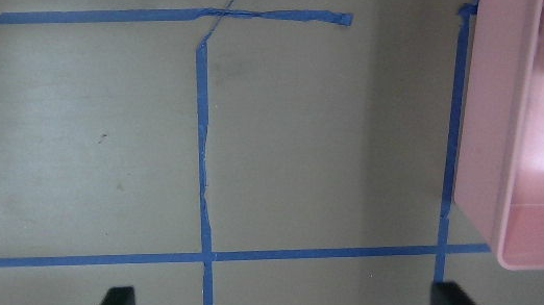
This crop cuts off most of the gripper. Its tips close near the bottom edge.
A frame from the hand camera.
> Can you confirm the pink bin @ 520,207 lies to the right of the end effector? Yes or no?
Yes.
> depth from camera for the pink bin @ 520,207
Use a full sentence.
The picture puts the pink bin @ 520,207 at a depth of 18.8 in.
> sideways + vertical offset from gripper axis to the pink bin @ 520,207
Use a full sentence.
The sideways and vertical offset from the gripper's axis to the pink bin @ 520,207 is 10.2 in to the right and 2.4 in down.
